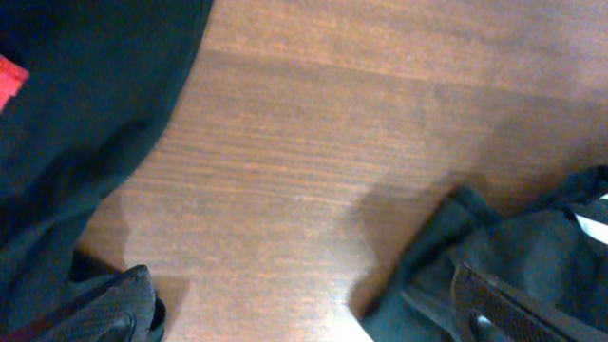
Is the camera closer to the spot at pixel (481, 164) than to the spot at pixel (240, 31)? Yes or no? no
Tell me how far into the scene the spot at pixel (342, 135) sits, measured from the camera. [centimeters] 23.3 centimeters
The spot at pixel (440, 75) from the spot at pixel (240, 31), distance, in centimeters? 15.7 centimeters
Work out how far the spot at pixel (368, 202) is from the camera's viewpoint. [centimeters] 24.0 centimeters
